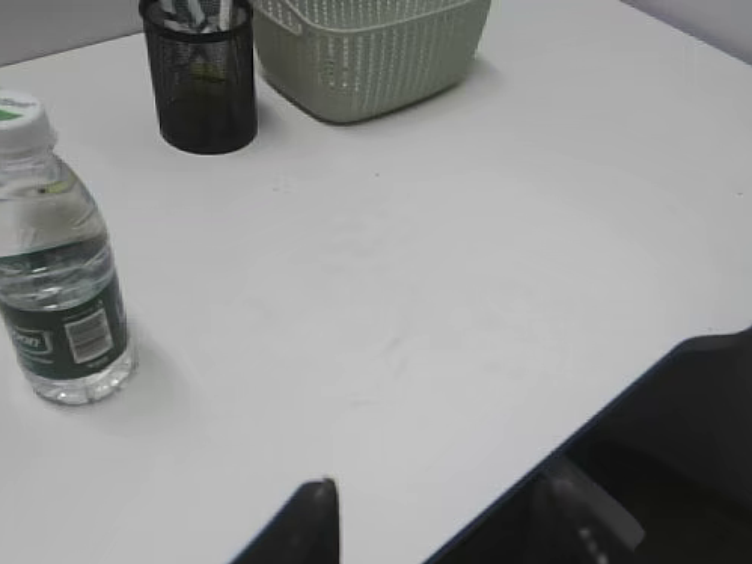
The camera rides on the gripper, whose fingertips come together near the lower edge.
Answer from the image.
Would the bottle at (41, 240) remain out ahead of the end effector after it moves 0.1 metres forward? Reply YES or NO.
YES

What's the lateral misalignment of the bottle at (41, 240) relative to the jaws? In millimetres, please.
Close to 174 millimetres to the left.

